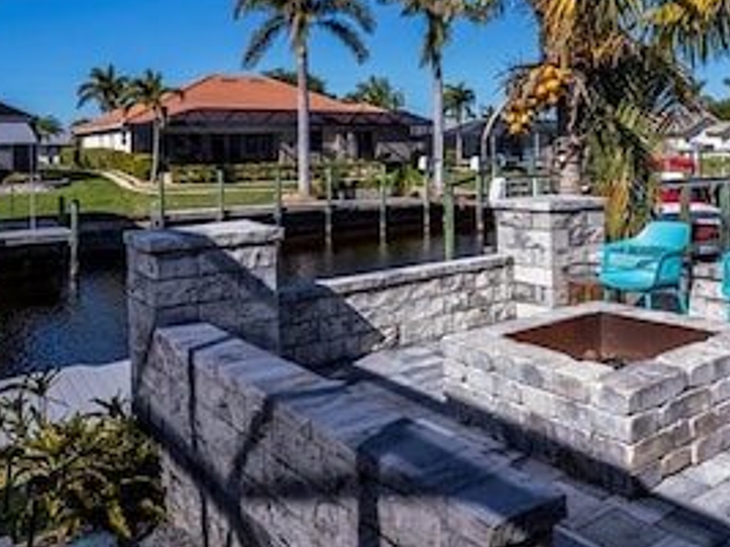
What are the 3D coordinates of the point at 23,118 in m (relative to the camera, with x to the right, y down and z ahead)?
(-7.96, -3.85, 18.42)

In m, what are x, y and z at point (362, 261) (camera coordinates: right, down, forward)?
(0.05, -0.45, 19.63)

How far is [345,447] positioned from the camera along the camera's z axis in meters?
2.43

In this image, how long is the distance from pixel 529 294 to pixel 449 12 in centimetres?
315

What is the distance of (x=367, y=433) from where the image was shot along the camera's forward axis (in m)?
2.44

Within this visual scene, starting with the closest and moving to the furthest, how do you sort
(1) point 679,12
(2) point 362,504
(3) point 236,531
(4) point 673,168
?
(2) point 362,504
(3) point 236,531
(1) point 679,12
(4) point 673,168

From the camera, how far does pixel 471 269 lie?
6536mm

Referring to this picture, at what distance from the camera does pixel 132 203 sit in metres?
25.4

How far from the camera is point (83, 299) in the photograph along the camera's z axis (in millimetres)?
16311

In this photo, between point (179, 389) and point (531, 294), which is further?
point (531, 294)

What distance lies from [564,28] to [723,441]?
134 inches

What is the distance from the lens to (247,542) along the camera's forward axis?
10.8 feet

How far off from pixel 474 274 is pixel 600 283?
121cm

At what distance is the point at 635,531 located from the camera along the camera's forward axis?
10.3ft

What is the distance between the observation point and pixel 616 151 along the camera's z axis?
21.1ft

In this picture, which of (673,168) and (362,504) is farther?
(673,168)

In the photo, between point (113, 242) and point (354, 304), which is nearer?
point (354, 304)

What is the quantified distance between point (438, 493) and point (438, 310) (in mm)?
4414

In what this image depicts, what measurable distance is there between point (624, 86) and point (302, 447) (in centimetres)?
502

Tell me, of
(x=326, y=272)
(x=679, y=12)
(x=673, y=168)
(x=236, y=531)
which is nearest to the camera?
(x=236, y=531)

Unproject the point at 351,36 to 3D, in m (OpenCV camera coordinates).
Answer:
(-0.43, -8.40, 24.86)

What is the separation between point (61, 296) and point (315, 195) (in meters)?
11.6

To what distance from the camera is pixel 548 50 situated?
20.1 feet
